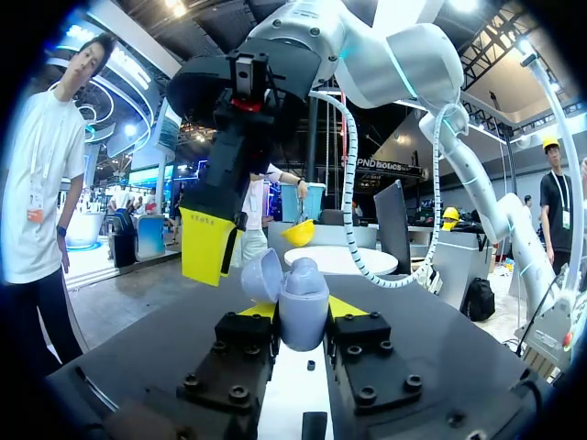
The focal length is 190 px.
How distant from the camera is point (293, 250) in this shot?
116.6 centimetres

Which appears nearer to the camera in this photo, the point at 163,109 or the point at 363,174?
the point at 163,109

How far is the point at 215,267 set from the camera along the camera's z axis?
89mm

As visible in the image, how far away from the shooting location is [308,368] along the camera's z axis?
0.649 feet

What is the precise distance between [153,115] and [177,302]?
4.360m

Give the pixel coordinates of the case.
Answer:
(304, 297)

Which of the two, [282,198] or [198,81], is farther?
[282,198]

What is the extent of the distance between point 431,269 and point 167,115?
4.055 metres

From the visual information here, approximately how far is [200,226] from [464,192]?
5838mm

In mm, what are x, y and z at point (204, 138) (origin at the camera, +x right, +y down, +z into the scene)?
(-3034, -2670, 5052)

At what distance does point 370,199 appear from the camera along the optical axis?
17.931 ft

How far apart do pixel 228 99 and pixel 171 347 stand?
0.319 m

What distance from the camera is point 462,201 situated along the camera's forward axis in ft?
12.712

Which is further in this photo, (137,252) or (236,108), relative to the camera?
(137,252)

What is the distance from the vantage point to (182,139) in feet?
16.324

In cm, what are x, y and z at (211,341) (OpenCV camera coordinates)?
(-14.4, 18.6, 24.1)

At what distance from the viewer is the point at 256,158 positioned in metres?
0.109

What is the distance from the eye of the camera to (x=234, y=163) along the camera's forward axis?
86 millimetres
